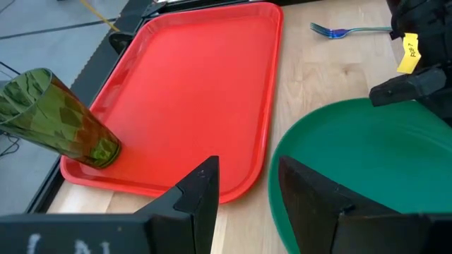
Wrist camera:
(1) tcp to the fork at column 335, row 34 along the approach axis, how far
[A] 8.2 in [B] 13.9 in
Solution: [B]
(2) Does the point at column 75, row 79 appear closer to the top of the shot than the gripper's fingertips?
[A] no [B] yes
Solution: [B]
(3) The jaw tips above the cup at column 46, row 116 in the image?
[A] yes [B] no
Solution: [B]
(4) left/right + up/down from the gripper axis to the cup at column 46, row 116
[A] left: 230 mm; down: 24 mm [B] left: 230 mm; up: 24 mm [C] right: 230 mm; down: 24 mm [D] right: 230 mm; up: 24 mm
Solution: [A]
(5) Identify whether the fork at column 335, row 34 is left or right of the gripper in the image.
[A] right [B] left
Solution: [A]
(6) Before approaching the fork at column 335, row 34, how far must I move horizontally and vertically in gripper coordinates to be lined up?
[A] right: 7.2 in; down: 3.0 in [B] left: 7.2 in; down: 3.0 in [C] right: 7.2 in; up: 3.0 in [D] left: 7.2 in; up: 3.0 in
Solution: [C]
